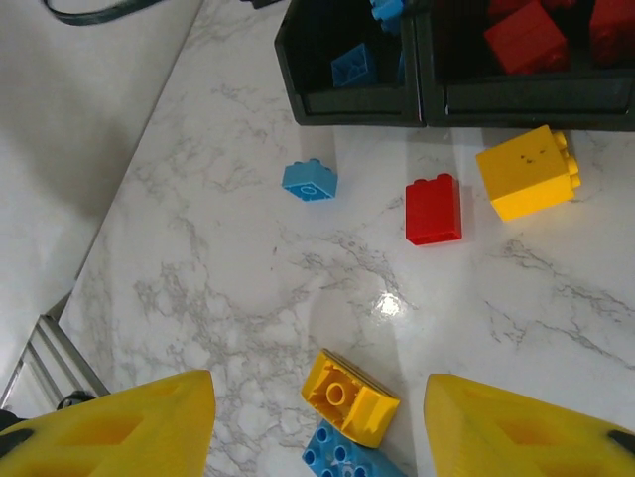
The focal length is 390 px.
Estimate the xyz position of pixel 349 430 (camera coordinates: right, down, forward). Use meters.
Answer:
(0.019, 0.110, 0.227)

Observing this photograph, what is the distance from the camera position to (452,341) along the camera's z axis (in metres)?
0.229

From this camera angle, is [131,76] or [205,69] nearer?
[205,69]

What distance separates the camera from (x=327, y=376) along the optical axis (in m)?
0.249

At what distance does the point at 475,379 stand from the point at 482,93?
0.160 m

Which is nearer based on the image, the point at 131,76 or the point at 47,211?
the point at 47,211

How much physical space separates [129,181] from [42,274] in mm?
208

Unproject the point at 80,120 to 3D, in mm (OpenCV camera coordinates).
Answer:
(-358, -183, 586)

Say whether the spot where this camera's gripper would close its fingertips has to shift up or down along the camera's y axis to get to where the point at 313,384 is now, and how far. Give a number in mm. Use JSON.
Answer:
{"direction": "down", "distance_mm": 55}

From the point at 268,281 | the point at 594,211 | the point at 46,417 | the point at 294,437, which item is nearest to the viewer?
the point at 46,417

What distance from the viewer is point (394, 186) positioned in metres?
0.287

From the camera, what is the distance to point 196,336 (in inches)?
14.51

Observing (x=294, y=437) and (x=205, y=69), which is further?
(x=205, y=69)

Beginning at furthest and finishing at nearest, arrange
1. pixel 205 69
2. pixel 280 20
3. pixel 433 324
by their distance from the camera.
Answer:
1. pixel 205 69
2. pixel 280 20
3. pixel 433 324

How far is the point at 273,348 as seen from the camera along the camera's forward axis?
0.308m

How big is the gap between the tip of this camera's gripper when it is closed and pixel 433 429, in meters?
0.027

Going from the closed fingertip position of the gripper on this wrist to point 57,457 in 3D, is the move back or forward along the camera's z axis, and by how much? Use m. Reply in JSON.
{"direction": "back", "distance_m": 0.035}

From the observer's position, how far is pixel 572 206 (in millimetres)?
212

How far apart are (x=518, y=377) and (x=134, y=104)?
2.184 feet

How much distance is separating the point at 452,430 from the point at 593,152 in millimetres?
207

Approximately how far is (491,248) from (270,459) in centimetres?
21.0

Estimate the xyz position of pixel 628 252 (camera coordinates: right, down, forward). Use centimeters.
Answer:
(15.4, 0.6, 19.2)

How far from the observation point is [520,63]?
22.0 cm

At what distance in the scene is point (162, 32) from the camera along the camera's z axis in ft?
2.114

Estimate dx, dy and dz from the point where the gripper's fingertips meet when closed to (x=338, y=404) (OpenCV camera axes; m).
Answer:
(0.012, 0.063, 0.143)

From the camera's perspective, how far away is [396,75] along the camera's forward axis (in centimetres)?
31.4

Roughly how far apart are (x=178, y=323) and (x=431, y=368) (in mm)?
262
